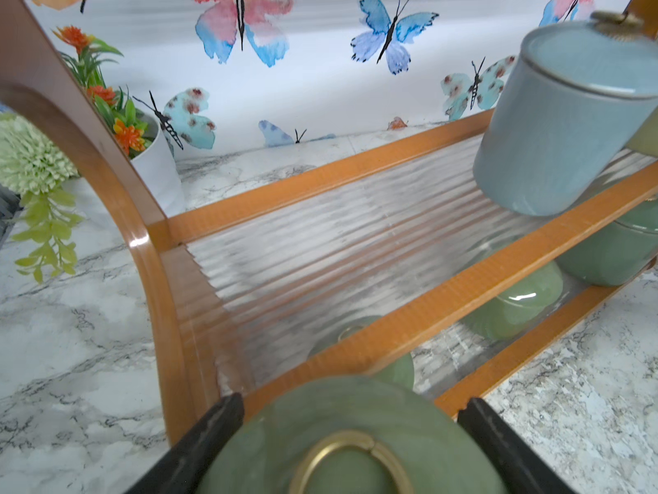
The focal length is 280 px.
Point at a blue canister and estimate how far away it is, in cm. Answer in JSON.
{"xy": [593, 76], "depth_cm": 13.7}
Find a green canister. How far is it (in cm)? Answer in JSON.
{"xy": [609, 258], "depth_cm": 27.9}
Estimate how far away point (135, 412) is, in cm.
25.9
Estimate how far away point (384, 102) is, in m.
0.505
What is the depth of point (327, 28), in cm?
39.4
